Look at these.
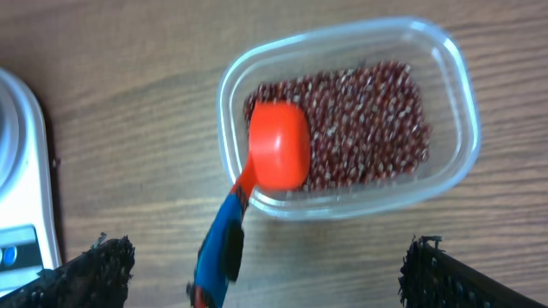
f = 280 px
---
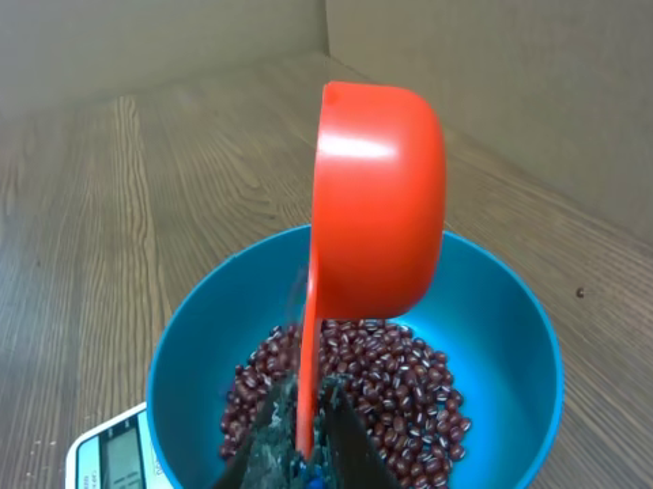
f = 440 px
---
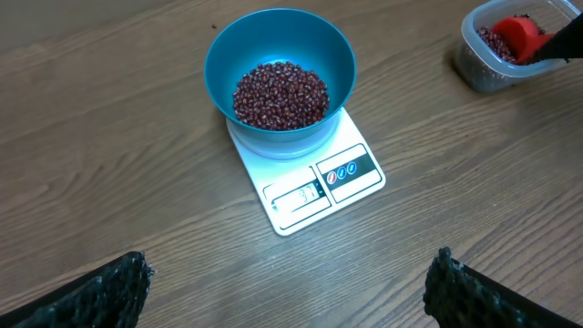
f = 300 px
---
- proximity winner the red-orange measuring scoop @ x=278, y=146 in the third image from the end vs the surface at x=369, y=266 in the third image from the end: red-orange measuring scoop @ x=278, y=146 in the third image from the end
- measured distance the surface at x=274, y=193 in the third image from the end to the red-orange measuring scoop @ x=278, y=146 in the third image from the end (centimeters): 3.6
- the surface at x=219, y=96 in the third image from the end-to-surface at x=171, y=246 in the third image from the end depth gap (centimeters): 7.0
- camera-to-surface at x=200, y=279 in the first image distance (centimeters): 9.9
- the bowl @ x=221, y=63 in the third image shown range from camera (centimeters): 34.8
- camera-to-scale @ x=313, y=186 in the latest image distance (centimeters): 36.2
